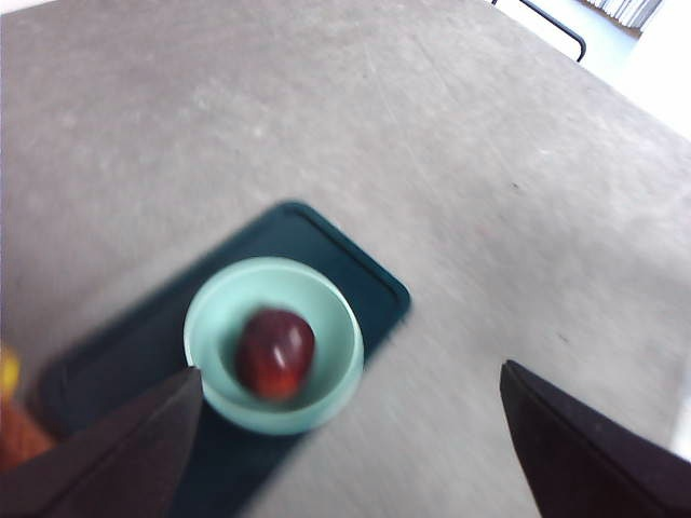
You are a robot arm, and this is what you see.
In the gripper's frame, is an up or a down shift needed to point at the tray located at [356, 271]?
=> Shift down.
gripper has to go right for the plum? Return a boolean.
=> False
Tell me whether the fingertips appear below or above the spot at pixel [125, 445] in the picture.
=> In the picture, the fingertips are above the spot at pixel [125, 445].
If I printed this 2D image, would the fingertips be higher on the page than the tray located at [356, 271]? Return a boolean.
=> False.
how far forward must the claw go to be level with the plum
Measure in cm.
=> 20.0cm more.
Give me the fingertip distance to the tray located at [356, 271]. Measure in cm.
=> Around 34.0cm, I'd say.
